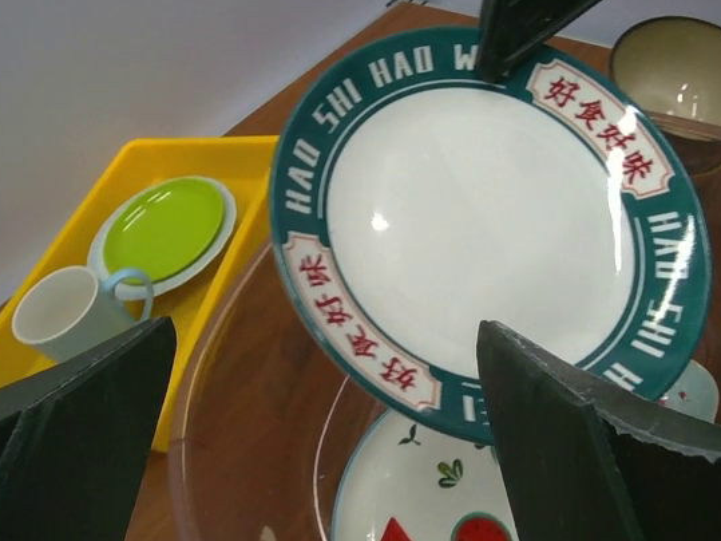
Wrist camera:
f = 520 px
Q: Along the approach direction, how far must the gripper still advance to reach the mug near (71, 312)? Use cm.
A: 20.2 cm
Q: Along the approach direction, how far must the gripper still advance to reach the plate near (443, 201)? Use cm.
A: 9.9 cm
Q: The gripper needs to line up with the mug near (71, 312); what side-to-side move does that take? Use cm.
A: left by 25.7 cm
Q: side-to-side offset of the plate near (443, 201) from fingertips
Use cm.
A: right by 5.2 cm
